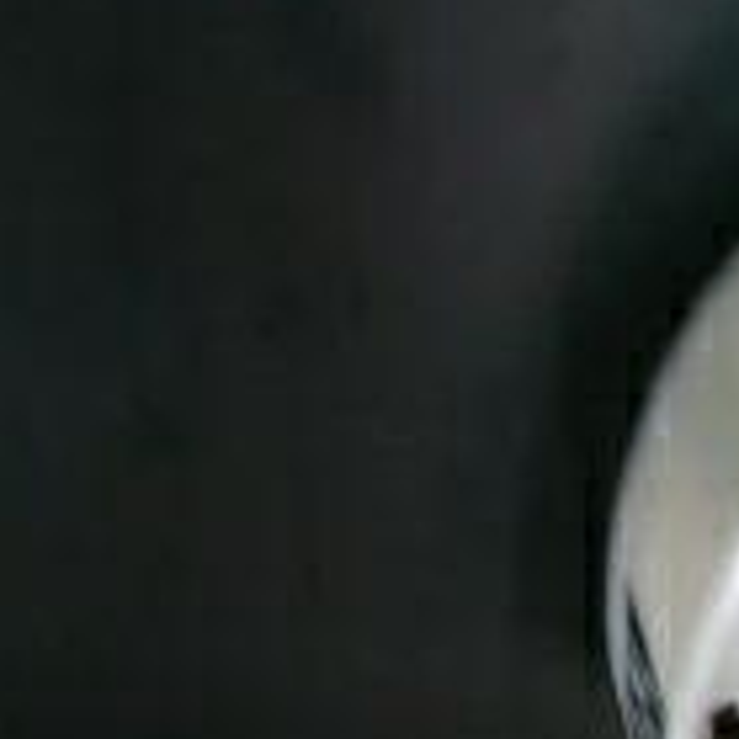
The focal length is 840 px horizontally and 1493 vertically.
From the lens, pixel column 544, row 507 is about 6.7 inches away.
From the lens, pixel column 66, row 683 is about 6.8 inches away.
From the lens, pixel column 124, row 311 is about 5.9 inches away.
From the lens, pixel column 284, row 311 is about 6.0 inches away.
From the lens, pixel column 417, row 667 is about 7.1 inches away.
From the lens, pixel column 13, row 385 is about 6.0 inches away.
